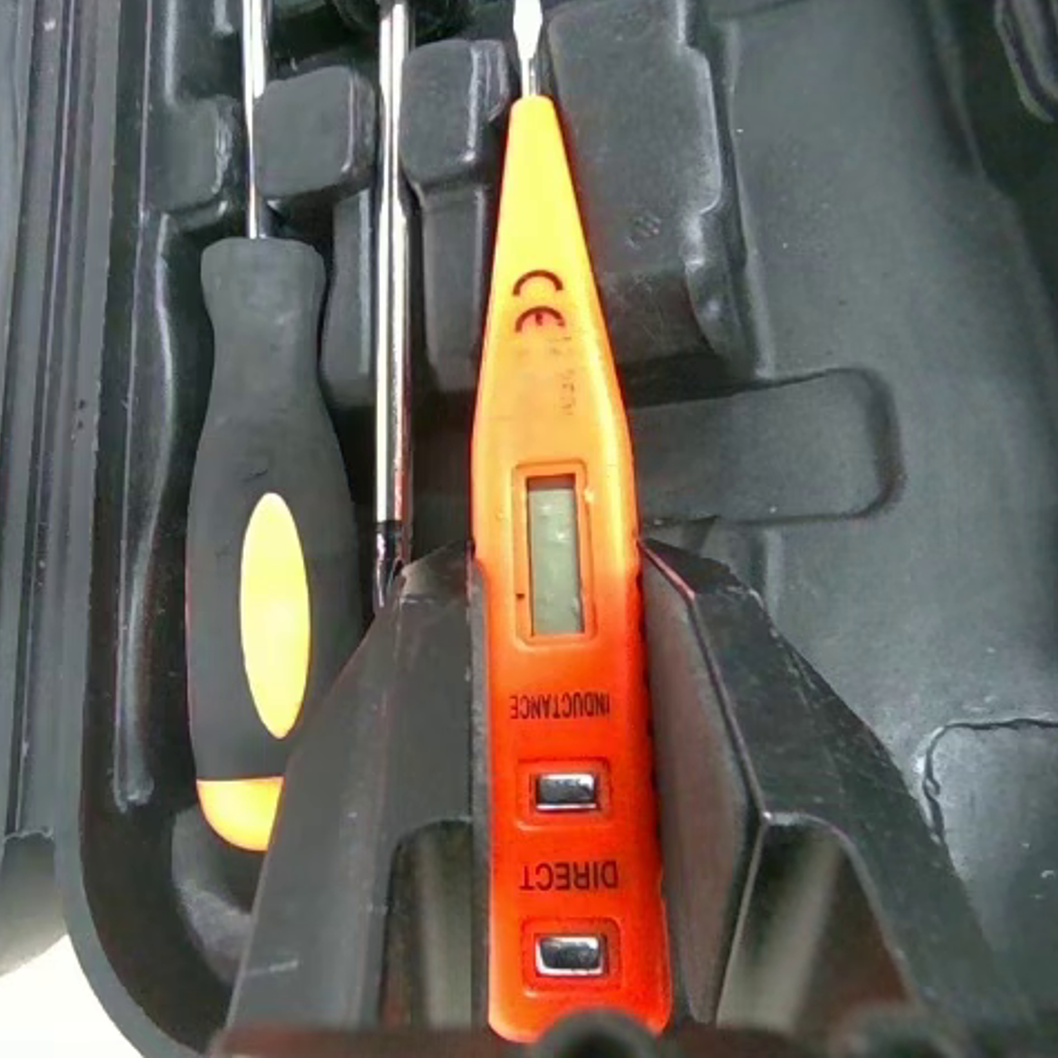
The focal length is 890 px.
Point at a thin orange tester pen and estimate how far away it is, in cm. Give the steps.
Pixel: (541, 431)
Endpoints: (477, 569), (642, 564)
Size in pixels = sqrt((642 - 477)^2 + (569 - 564)^2) = 165 px
True size ≈ 1.7 cm
Distance = focal length * true size / size in pixels = 890 * 1.7 / 165 = 9.2 cm
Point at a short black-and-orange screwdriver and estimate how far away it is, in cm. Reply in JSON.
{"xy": [253, 635], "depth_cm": 11.0}
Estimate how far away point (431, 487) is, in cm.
11.9
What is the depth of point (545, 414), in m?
0.096
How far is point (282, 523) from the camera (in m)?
0.112
